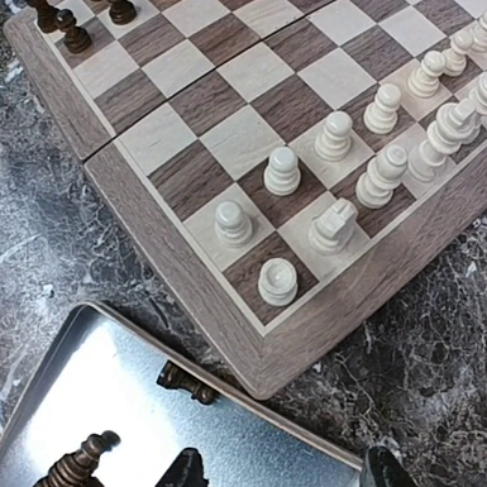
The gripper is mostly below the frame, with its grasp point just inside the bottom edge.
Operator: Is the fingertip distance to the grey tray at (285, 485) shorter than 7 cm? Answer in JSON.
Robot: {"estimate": false}
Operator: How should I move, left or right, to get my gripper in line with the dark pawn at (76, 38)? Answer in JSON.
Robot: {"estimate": "left"}
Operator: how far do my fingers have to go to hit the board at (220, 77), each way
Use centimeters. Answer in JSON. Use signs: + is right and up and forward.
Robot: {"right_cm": -3.3, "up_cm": 7.6, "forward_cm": 16.5}
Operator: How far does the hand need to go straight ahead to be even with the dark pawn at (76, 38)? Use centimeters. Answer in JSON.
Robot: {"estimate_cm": 17.6}
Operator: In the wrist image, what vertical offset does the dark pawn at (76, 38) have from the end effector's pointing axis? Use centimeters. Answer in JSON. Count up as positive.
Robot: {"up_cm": 10.6}
